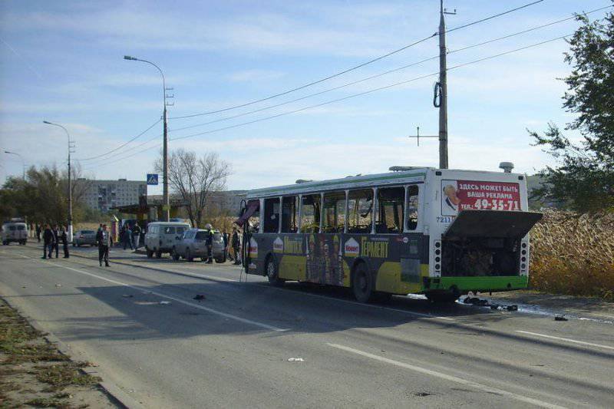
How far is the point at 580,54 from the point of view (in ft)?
59.4

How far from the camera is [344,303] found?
1633 cm

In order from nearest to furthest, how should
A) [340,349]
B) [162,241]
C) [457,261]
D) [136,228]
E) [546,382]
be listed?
[546,382]
[340,349]
[457,261]
[162,241]
[136,228]

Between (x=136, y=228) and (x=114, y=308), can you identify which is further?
(x=136, y=228)

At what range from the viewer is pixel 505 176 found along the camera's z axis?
1494 cm

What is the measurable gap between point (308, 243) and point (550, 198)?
6.50m

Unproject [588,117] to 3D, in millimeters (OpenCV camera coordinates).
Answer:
(7224, -2247, 17844)

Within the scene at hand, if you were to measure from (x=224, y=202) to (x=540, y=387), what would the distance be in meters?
65.4

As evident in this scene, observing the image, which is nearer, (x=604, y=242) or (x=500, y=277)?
(x=500, y=277)

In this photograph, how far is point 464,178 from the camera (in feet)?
47.4

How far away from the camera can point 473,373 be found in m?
8.39

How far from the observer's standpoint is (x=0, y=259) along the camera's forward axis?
3556 centimetres

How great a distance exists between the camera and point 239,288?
790 inches

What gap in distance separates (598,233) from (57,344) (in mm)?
17173

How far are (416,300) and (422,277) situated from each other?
353 cm

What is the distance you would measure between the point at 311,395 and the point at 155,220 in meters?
48.2

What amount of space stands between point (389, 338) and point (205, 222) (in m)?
44.8

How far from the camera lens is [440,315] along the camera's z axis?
46.4 feet

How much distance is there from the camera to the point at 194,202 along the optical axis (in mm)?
67688

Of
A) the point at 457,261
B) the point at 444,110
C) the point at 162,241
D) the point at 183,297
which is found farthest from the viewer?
the point at 162,241

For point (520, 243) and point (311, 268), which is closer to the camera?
point (520, 243)

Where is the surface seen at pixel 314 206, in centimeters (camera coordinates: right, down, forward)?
(19, 4, 1850)

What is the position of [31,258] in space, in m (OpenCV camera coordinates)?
(-15.04, 2.94, 37.97)
